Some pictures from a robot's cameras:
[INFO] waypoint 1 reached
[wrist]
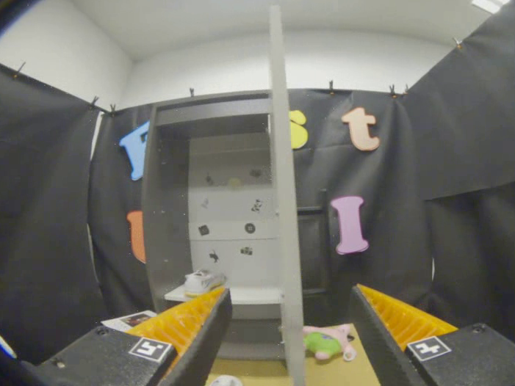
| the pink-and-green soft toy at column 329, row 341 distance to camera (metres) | 0.617 |
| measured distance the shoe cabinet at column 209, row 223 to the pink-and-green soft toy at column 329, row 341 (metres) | 0.634 |
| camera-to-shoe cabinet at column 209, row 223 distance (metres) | 0.858 |
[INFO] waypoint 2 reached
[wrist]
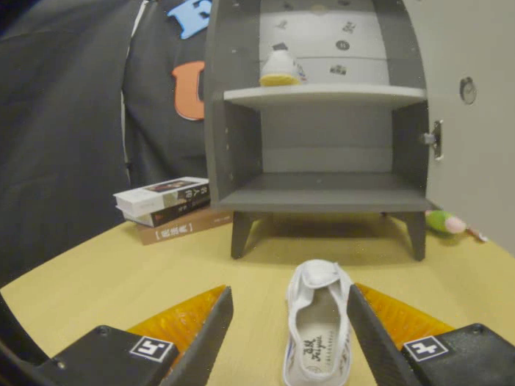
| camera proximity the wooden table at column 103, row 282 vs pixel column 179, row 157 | wooden table at column 103, row 282 |
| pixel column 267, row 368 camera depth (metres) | 0.175 |
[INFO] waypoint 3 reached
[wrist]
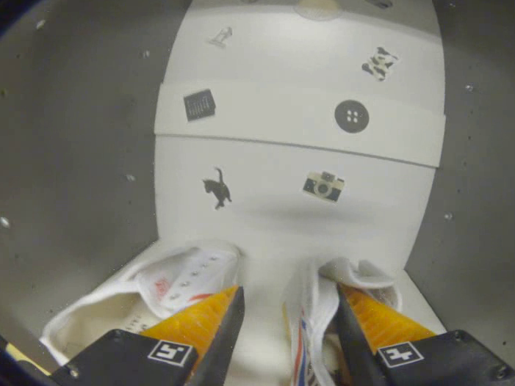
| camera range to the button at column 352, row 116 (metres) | 0.230 |
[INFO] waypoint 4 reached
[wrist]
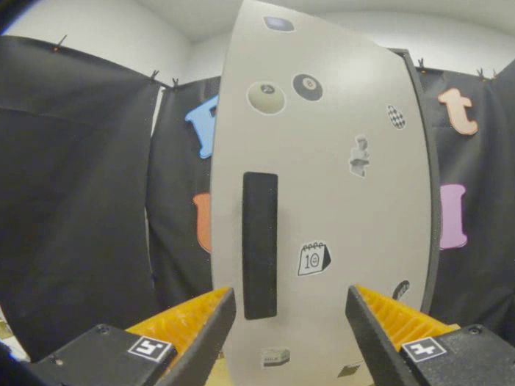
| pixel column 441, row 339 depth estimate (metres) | 0.056 |
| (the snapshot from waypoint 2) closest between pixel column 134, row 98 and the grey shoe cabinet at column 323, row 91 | grey shoe cabinet at column 323, row 91 |
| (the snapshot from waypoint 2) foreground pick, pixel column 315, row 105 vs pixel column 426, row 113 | pixel column 426, row 113 |
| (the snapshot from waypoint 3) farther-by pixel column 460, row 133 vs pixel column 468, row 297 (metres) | 0.050 |
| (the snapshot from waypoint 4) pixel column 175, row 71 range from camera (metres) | 1.797 |
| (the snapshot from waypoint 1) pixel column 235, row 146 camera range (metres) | 0.910 |
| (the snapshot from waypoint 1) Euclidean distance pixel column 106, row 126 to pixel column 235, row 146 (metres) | 0.949 |
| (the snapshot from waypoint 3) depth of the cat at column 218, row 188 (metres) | 0.276 |
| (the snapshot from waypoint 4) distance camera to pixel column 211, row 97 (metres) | 1.140 |
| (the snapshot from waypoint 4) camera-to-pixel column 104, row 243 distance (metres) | 0.881 |
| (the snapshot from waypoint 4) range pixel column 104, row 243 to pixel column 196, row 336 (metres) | 1.033 |
